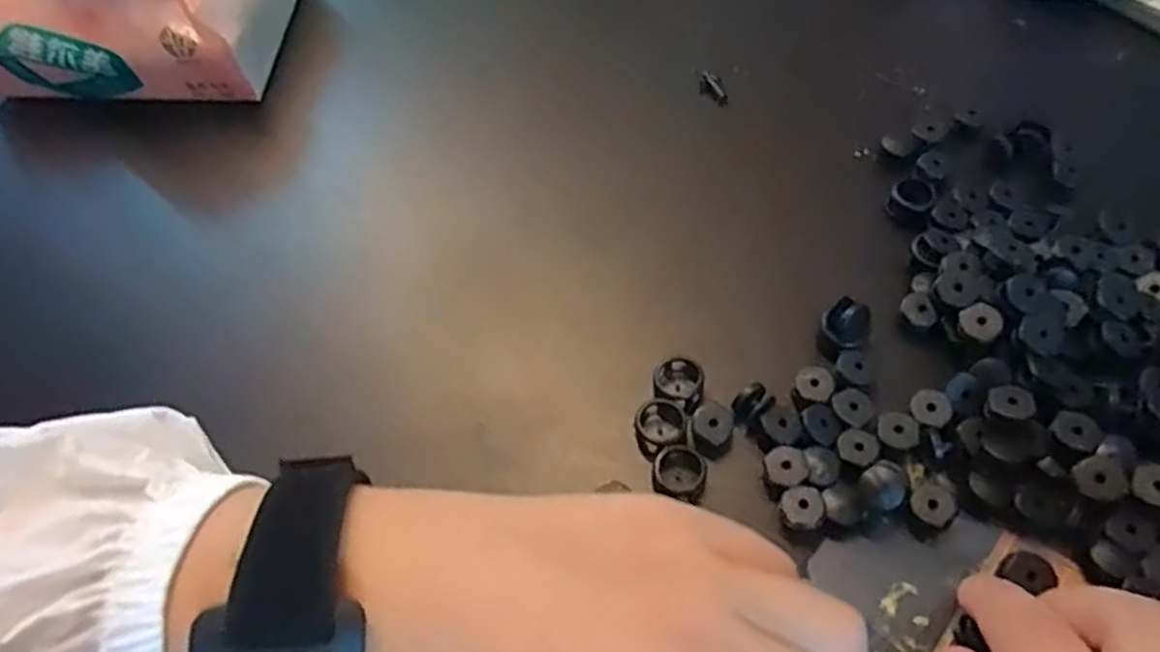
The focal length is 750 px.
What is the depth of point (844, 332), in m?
0.254
